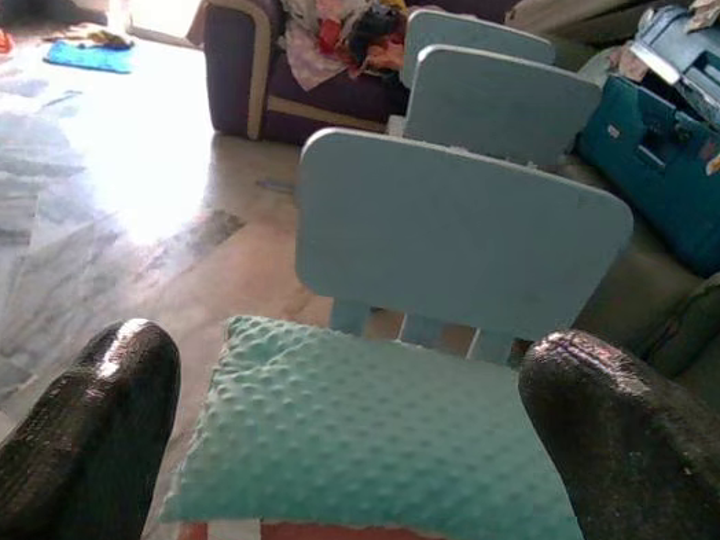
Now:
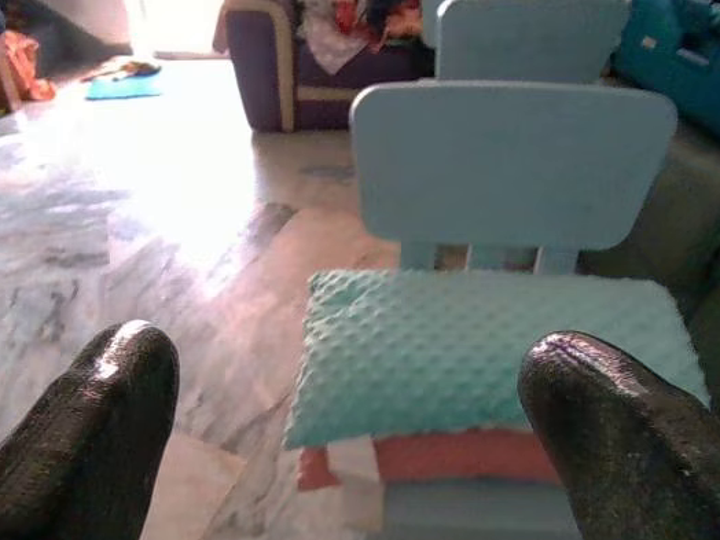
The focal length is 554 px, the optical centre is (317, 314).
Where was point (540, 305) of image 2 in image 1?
[467, 399]
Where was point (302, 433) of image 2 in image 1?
[183, 506]
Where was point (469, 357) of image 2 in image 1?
[381, 450]
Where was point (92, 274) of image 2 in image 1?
[7, 253]
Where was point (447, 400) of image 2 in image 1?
[349, 495]
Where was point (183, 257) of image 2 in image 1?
[113, 253]
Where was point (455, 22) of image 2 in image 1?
[433, 71]
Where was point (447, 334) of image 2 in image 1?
[363, 418]
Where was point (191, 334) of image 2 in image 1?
hidden
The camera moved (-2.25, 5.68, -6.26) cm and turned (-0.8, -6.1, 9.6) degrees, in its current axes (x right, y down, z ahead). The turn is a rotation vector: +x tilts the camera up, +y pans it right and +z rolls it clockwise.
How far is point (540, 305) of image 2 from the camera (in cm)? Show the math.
In image 1: (467, 399)
Lens distortion: small
With the camera's turn undone = (467, 399) rotated by (0.8, 6.1, -9.6) degrees = (544, 362)
Shift in y = 362 - 305 = 57 px
Pixels from centre = 362 - 314 = 48 px
Depth = (focal length * move down - pixels from centre * move ahead) / shift = (554 * 5.68 - 48 * (-6.26)) / 57 = (3146.72 - (-300.48)) / 57 = 3447.2 / 57 = 60.5 cm
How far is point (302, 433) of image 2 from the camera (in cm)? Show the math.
In image 1: (183, 506)
Lens distortion: small
With the camera's turn undone = (183, 506) rotated by (0.8, 6.1, -9.6) degrees = (277, 509)
Shift in y = 509 - 433 = 76 px
Pixels from centre = 509 - 314 = 195 px
Depth = (focal length * move down - pixels from centre * move ahead) / shift = (554 * 5.68 - 195 * (-6.26)) / 76 = (3146.72 - (-1220.7)) / 76 = 4367.42 / 76 = 57.5 cm
